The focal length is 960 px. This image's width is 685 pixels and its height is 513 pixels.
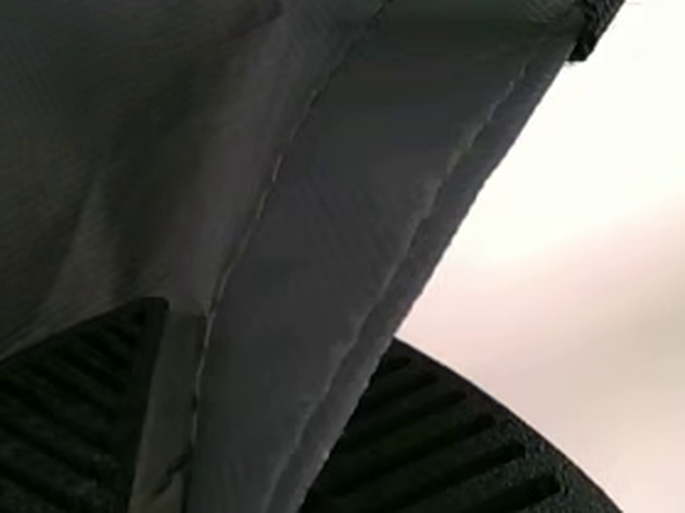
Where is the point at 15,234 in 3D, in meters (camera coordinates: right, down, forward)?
(-0.068, -0.005, 0.196)

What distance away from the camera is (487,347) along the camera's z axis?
372 mm

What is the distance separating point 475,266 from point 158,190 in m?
0.18

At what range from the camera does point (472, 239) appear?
0.38 metres

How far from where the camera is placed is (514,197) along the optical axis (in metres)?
0.39

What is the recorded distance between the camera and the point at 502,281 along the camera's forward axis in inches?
14.93

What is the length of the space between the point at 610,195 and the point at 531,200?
0.04 metres

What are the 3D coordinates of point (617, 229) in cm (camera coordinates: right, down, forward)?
(11.6, -1.2, 41.2)

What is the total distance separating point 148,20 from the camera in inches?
8.48

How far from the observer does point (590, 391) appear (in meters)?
0.39

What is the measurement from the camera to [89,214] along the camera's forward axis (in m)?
0.20

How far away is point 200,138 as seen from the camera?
9.05 inches

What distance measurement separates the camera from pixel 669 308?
0.42 meters

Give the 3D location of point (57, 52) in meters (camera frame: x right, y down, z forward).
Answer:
(-0.063, -0.045, 0.207)
